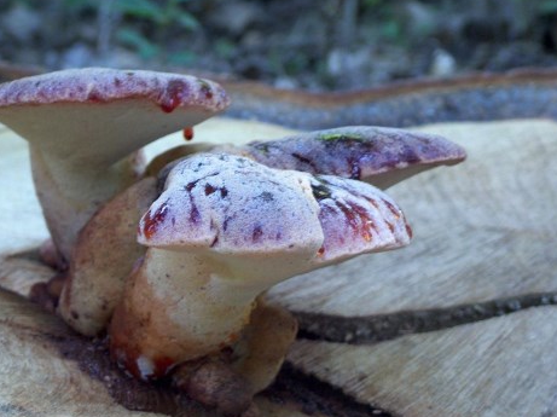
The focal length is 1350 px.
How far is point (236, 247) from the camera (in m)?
0.364
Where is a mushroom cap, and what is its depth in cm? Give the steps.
Location: (268, 214)
Opposite edges: (152, 204), (406, 224)
Apparent span = sqrt((406 - 152)^2 + (224 - 204)^2) = 255 px
Actual span ≈ 7.1 cm
Distance from the camera = focal length * actual span / apparent span = 1350 * 7.1 / 255 = 37.6 cm
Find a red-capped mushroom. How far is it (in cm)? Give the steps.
Location: (236, 253)
Opposite edges: (110, 328), (361, 183)
Apparent span = sqrt((361 - 110)^2 + (328 - 183)^2) = 290 px
Actual span ≈ 8.3 cm
Distance from the camera = focal length * actual span / apparent span = 1350 * 8.3 / 290 = 38.6 cm
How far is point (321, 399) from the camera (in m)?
0.478
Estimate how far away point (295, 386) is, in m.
0.485
